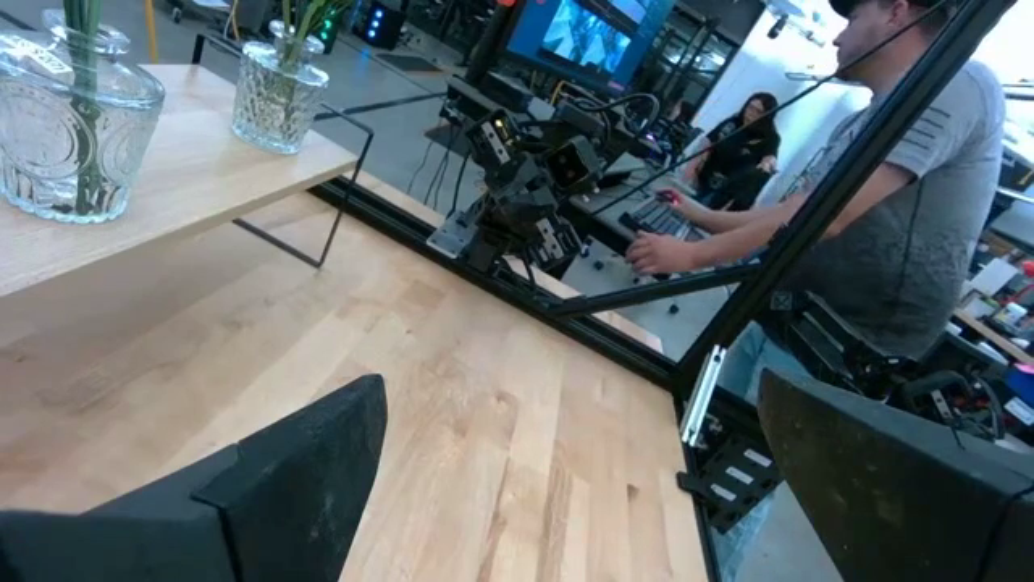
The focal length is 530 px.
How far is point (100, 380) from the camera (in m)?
0.377
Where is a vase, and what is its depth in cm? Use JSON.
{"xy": [81, 99], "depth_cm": 25.0}
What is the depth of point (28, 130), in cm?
25.0
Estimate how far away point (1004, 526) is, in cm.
5.8
